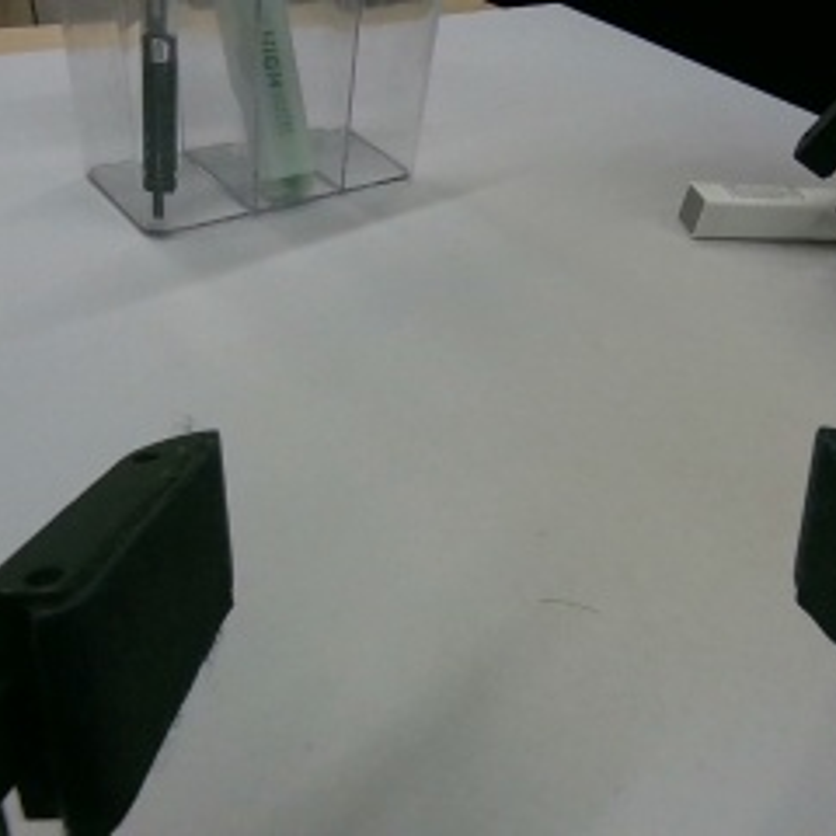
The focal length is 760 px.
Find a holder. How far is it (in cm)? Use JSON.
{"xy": [249, 99], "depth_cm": 26.1}
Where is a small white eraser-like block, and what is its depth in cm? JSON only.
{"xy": [729, 210], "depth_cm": 33.8}
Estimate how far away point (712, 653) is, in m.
0.184
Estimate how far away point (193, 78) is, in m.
0.243
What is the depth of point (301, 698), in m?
0.157
